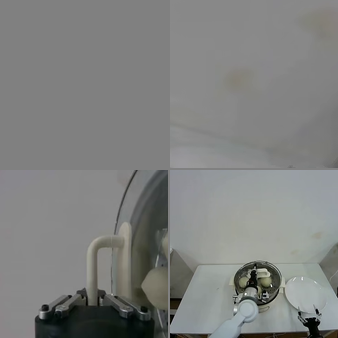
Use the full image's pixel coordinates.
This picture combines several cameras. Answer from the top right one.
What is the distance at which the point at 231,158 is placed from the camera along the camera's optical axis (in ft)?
1.836

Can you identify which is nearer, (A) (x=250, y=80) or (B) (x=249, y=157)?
(B) (x=249, y=157)

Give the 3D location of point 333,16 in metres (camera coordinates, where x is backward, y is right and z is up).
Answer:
(-0.724, 0.180, 0.153)

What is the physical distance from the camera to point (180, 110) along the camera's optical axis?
684 mm

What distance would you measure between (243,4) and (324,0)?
186mm

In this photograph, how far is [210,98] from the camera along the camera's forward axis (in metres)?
0.694

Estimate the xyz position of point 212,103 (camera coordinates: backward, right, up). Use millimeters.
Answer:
(-696, -100, -46)

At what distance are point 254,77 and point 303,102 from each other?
13.3 centimetres

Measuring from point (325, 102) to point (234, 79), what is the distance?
0.745ft

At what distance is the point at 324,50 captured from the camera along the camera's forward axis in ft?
2.389

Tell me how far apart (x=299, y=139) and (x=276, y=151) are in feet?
0.211

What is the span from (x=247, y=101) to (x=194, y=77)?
0.450ft

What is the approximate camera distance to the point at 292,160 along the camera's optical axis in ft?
2.309

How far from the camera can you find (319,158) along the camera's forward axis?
2.469 ft

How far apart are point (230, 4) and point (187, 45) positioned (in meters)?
0.132

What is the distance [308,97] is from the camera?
0.733m

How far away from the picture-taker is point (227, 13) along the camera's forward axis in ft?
2.244

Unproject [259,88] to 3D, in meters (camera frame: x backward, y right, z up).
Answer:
(-0.712, 0.012, -0.012)

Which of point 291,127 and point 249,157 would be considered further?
point 291,127

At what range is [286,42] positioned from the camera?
712 millimetres
